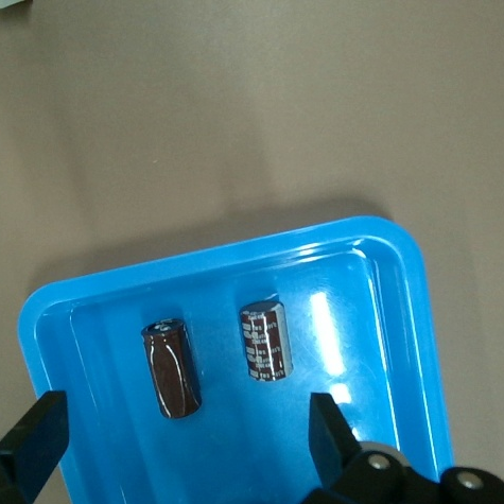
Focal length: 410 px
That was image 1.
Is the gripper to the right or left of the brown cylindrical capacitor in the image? right
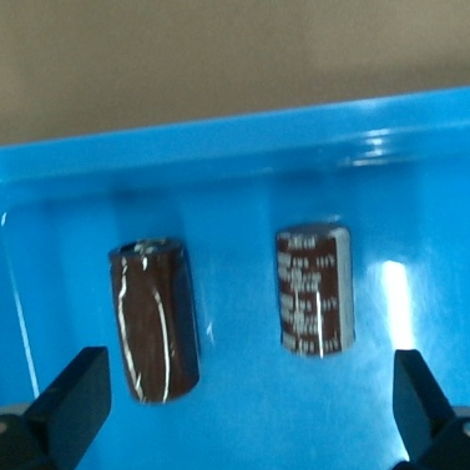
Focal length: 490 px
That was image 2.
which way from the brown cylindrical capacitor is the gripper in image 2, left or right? left
